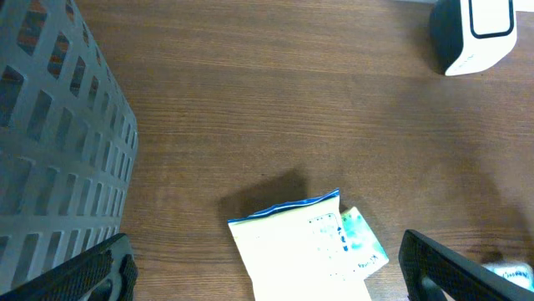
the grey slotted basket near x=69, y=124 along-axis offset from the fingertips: 10.5 cm
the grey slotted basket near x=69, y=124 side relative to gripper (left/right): left
